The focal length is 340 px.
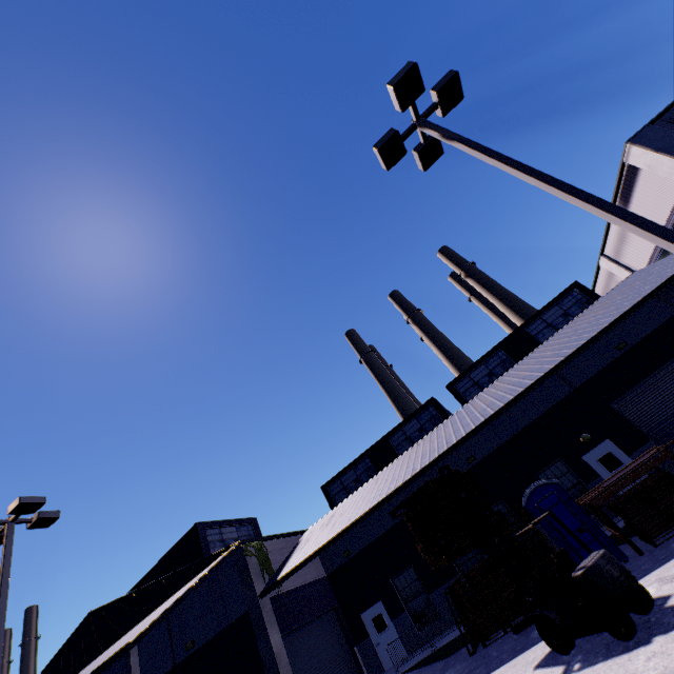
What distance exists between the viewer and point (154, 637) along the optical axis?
17.4 m

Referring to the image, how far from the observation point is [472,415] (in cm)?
1582

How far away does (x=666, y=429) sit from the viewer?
50.4ft

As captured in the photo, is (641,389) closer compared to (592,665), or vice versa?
(592,665)

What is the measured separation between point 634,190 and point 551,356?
817 cm

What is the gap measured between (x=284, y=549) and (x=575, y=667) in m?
15.3

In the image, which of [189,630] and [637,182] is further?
[189,630]

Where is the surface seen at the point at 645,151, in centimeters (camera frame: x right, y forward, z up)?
(1176, 1287, 710)

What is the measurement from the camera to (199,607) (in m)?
16.7

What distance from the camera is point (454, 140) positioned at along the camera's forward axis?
725cm

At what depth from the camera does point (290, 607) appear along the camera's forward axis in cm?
1647

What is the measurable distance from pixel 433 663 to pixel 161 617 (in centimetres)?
1086

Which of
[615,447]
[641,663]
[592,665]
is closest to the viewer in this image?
[641,663]

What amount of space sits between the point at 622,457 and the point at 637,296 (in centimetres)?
778

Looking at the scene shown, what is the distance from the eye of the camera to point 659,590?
24.3 ft

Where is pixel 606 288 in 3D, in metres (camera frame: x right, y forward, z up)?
(17.42, 21.81, 3.17)

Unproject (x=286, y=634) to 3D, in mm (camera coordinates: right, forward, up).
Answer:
(-2320, 15633, -13801)

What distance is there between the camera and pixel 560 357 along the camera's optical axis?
43.8 feet

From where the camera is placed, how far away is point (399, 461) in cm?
1898

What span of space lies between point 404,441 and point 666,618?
58.3ft

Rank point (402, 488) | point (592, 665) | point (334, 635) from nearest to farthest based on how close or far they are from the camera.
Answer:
1. point (592, 665)
2. point (402, 488)
3. point (334, 635)

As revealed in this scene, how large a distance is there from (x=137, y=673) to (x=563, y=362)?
1760 centimetres

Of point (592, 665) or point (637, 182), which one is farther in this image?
point (637, 182)
